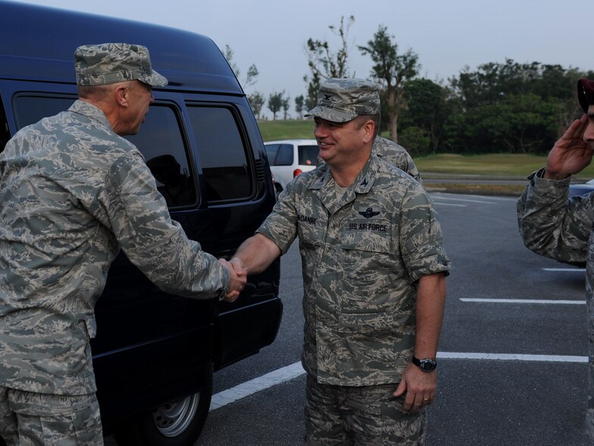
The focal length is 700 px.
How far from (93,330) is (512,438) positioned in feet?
9.56

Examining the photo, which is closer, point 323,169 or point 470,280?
point 323,169

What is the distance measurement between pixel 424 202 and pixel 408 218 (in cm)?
10

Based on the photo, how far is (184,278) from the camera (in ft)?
8.18

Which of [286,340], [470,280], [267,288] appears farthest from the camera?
[470,280]

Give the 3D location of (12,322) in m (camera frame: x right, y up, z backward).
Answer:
(-0.89, -0.31, -2.22)

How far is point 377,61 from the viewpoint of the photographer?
39.3 meters

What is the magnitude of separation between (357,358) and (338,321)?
0.16m

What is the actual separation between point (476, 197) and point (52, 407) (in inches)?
799

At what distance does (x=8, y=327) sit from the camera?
2.22 m

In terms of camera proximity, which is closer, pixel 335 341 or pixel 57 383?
pixel 57 383

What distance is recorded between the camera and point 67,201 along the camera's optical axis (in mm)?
2262

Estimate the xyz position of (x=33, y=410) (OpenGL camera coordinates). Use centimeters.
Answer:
(-83, -59, -223)

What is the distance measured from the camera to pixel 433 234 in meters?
2.62

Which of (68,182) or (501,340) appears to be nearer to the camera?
(68,182)

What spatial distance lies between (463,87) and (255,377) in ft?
203

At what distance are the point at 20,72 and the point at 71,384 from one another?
1.62 meters

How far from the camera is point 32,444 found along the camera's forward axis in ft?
7.43

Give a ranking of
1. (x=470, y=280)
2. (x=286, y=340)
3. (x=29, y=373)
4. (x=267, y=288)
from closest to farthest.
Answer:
(x=29, y=373) → (x=267, y=288) → (x=286, y=340) → (x=470, y=280)

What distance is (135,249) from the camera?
2.38m

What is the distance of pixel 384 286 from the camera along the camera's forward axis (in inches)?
105

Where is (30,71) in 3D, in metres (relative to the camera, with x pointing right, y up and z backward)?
(-1.22, 0.70, -3.25)

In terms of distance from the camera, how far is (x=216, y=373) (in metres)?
5.53
